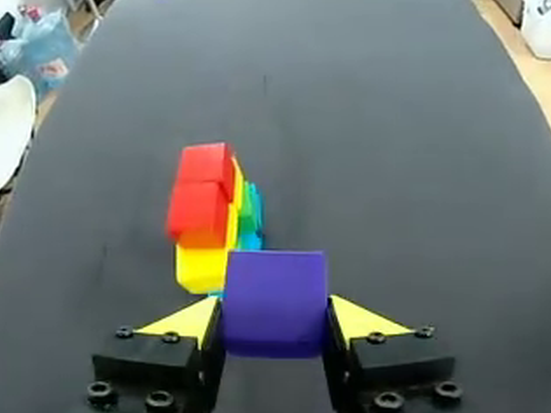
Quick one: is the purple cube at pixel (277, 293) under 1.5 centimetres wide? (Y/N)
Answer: N.
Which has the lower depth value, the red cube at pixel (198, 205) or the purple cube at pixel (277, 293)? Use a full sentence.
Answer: In the depth comparison of the red cube at pixel (198, 205) and the purple cube at pixel (277, 293), the closer one is the purple cube.
